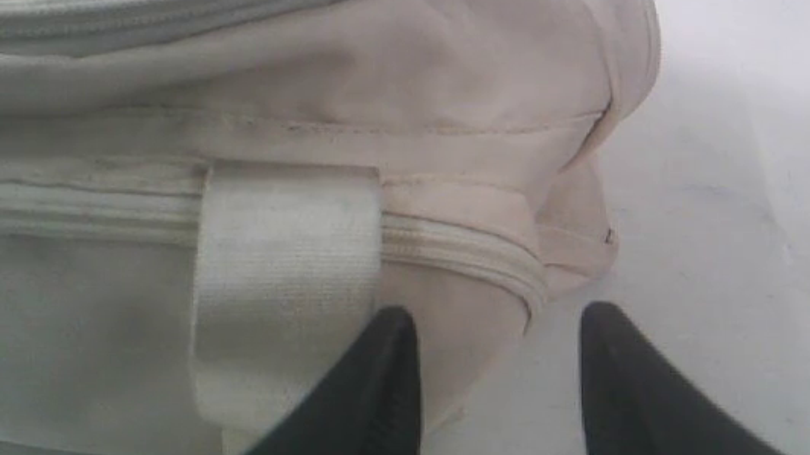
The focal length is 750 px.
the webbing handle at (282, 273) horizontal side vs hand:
left
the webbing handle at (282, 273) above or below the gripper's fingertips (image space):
above
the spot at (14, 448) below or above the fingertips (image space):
below
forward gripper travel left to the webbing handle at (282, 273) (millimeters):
53
